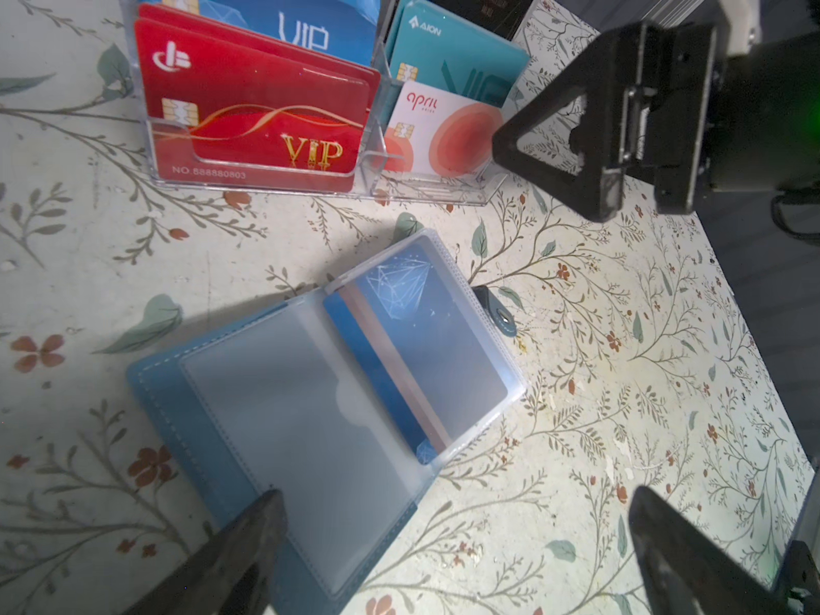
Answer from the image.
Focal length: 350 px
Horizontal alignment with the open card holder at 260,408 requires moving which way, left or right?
Left.

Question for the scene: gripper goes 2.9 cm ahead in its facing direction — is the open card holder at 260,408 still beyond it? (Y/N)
Y.

